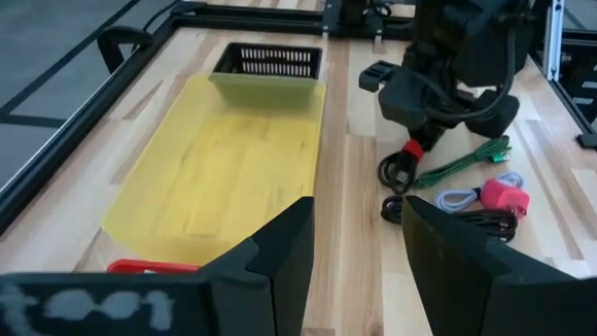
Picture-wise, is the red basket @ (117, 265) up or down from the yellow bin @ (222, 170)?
down

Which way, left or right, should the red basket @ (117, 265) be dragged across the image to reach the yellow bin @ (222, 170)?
right

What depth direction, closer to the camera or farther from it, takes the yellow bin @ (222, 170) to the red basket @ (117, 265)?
closer

